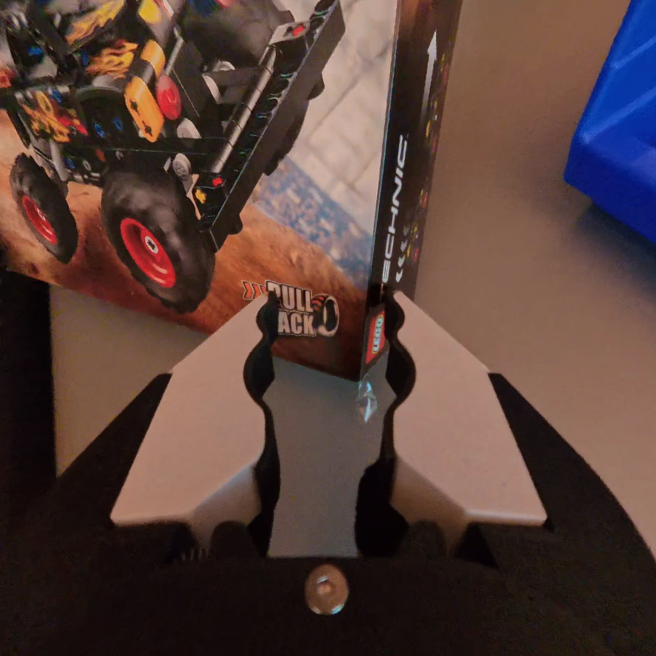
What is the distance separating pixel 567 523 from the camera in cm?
6.1

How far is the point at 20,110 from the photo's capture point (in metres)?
0.187

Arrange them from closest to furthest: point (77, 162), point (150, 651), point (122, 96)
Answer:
point (150, 651) → point (122, 96) → point (77, 162)

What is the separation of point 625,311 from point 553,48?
20.5cm

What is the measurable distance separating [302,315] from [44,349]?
0.242 meters

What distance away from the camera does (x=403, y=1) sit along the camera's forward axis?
0.343 ft

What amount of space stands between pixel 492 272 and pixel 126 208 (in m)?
0.189

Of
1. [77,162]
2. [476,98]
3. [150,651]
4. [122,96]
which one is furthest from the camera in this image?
[476,98]

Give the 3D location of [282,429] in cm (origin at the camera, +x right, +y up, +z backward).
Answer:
(-2.5, -5.6, -20.6)

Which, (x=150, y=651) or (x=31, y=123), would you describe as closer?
(x=150, y=651)

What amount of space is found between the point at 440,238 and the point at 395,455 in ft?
0.594

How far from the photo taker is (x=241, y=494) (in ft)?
0.223

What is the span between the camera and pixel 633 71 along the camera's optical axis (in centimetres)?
14.9

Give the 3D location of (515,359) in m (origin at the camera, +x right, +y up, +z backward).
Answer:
(0.093, -0.016, -0.184)

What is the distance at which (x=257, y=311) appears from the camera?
117 mm

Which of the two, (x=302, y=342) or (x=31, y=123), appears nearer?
(x=302, y=342)

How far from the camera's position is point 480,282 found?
20.6 cm

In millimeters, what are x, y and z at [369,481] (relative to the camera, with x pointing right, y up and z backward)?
(20, -75, -181)

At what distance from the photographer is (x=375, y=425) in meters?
0.191

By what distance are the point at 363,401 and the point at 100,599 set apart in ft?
0.509

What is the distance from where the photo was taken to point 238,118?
13.4 cm

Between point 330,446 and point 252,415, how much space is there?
123 mm

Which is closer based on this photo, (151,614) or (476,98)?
(151,614)
